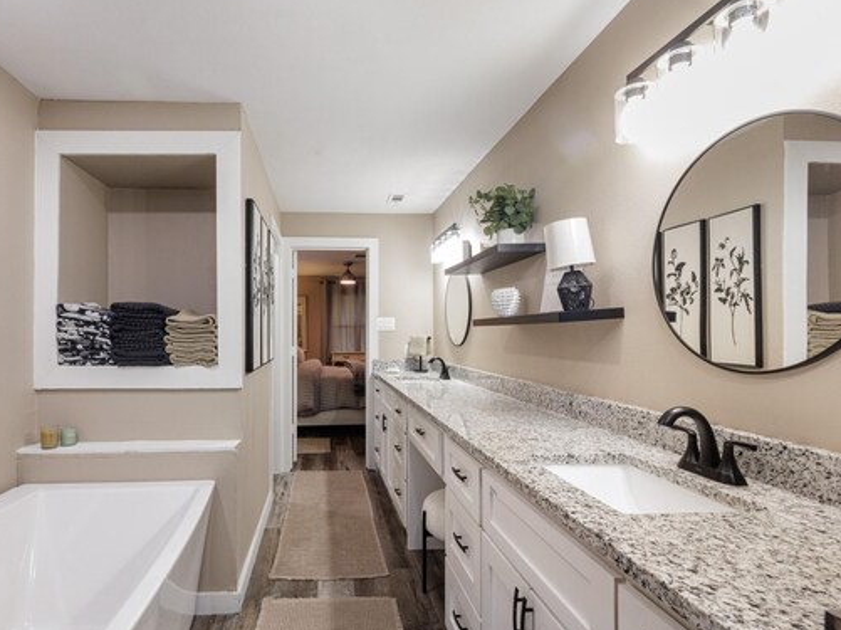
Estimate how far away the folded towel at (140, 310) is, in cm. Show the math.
Opposite edges: (109, 307), (179, 311)
Real size ≈ 31.2 cm
Apparent size = √((179 - 109)² + (311 - 307)²) = 70 px
Focal length ≈ 450 px
Depth = focal length · real size / apparent size = 450 · 31.2 / 70 = 200.6 cm
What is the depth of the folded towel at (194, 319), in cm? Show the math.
Opposite edges: (166, 318), (216, 319)
Real size ≈ 22.8 cm
Apparent size = √((216 - 166)² + (319 - 318)²) = 50 px
Depth = focal length · real size / apparent size = 450 · 22.8 / 50 = 205.2 cm
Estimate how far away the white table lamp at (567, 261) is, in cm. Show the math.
Opposite edges: (565, 218), (577, 312)
Real size ≈ 35.2 cm
Apparent size = √((577 - 565)² + (312 - 218)²) = 95 px
Depth = focal length · real size / apparent size = 450 · 35.2 / 95 = 166.7 cm
